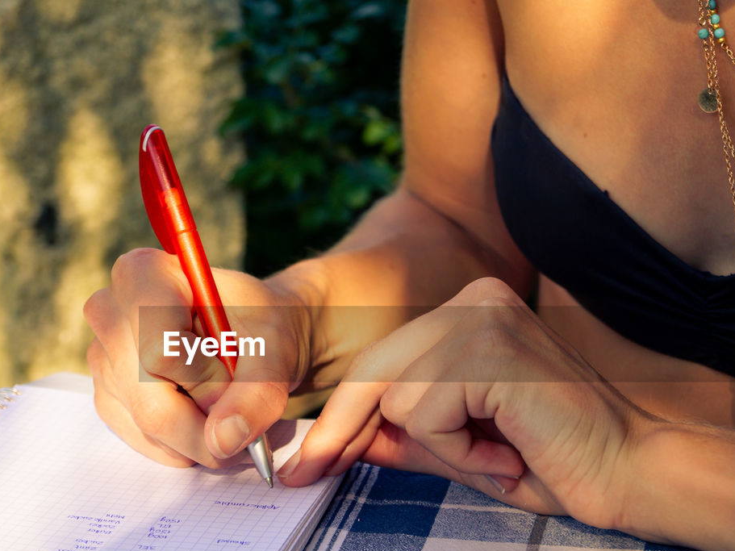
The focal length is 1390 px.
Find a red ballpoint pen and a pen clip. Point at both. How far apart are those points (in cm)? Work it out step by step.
Red ballpoint pen: pixel (186, 251), depth ≈ 49.9 cm
Pen clip: pixel (153, 191), depth ≈ 50.9 cm
Offset in the image plane ≈ 2.6 cm
Depth offset = 50.9 - 49.9 = 1.0 cm
Total distance = sqrt(offset in the image plane^2 + depth offset^2) = sqrt(2.6^2 + 1.0^2) = 2.8 cm
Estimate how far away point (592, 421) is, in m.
0.449
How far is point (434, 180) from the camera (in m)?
0.662
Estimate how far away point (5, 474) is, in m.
0.487
